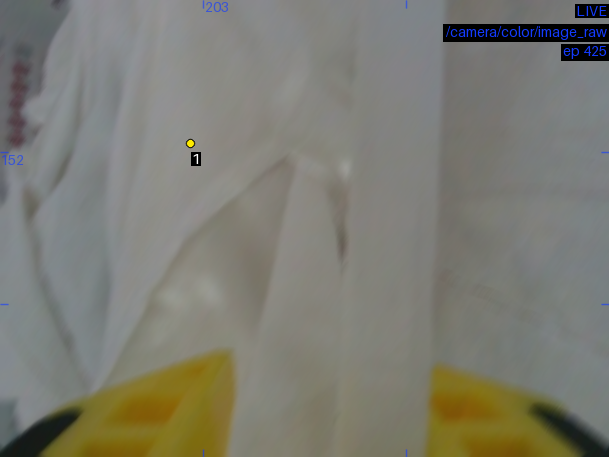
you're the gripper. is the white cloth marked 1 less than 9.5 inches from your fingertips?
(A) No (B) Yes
B

